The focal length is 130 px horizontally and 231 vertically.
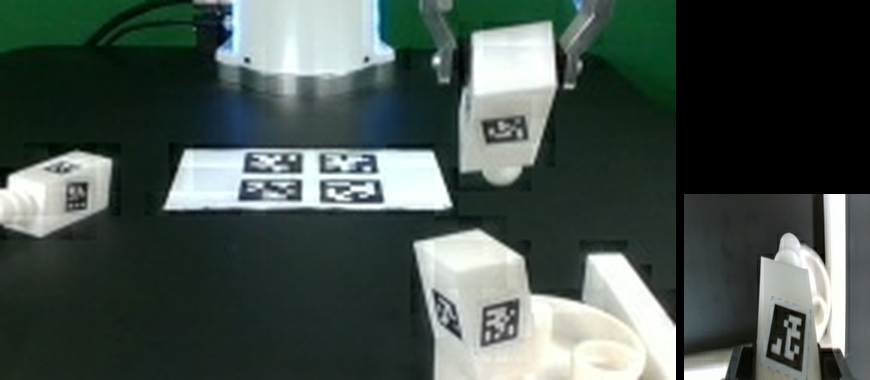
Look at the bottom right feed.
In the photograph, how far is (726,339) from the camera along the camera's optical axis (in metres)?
0.250

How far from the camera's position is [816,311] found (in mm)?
226

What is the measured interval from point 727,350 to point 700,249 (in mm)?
113

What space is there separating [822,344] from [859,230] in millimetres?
122

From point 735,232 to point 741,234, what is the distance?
0.011 m

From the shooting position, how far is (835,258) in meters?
0.195

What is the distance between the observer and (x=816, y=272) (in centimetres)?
21.9

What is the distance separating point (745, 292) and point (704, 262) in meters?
0.075

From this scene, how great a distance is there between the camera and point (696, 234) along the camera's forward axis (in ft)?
0.725

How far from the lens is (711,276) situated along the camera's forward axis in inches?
9.12

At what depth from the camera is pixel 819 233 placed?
218mm

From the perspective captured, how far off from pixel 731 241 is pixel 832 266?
0.540 feet

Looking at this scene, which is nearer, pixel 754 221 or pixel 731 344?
pixel 754 221

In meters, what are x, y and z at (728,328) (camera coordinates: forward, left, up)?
(0.246, 0.093, -0.045)

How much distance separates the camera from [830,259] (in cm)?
19.8

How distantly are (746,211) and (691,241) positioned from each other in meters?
0.098

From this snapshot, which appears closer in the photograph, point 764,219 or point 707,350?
point 764,219

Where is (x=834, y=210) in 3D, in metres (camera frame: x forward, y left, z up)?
(0.186, -0.080, 0.059)

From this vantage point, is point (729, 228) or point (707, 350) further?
point (707, 350)

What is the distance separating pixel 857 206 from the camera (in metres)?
0.211

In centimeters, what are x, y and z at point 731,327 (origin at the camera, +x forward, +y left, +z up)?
(24.6, 8.9, -4.4)
